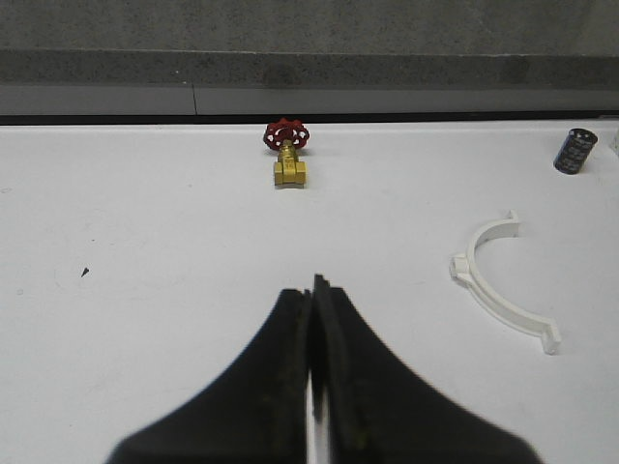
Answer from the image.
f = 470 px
<question>Work out how far the point at (537, 129) is from the camera's viewpoint.
[a] 296 mm
[b] 621 mm</question>
<answer>[b] 621 mm</answer>
<question>Let me know whether the point at (174, 210) is farther from the camera than 300 mm.
[a] Yes
[b] No</question>
<answer>[a] Yes</answer>
<question>Please give distance of the point at (221, 310) from the point at (537, 129).
[a] 471 mm
[b] 122 mm
[c] 240 mm</question>
<answer>[a] 471 mm</answer>
<question>Can you tell how far the point at (551, 184) is from the camera?
[a] 541 mm
[b] 897 mm</question>
<answer>[a] 541 mm</answer>
<question>Is distance camera to the point at (221, 310) smaller than 200 mm?
[a] No
[b] Yes</question>
<answer>[a] No</answer>
<question>Which of the two, the point at (73, 204) or the point at (233, 431), is further from the camera?
[a] the point at (73, 204)
[b] the point at (233, 431)</question>
<answer>[a] the point at (73, 204)</answer>
